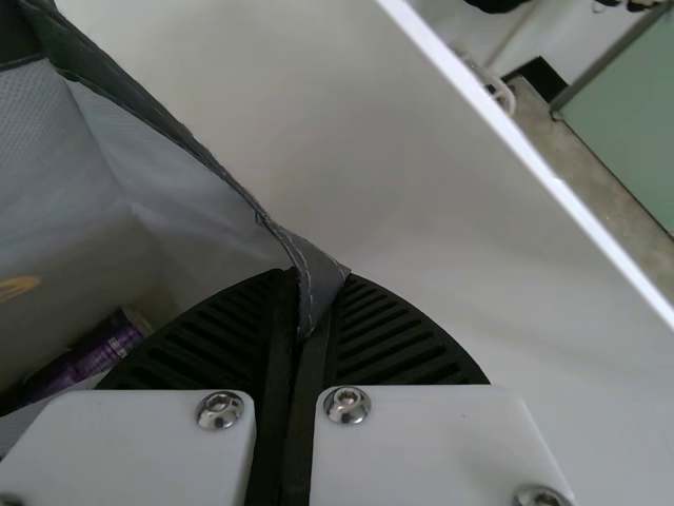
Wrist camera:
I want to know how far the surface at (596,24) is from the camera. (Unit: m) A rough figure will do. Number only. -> 1.5
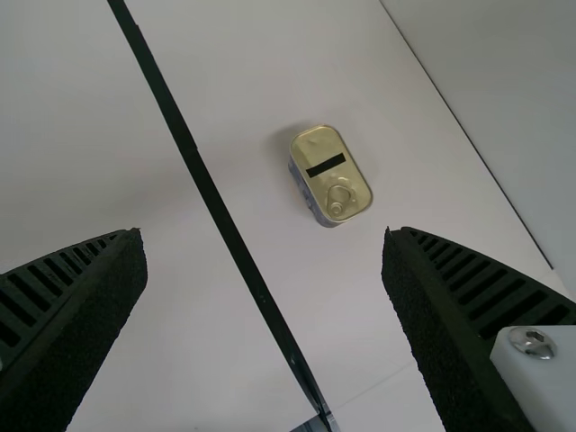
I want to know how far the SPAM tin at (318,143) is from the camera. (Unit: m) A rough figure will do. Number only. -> 0.4
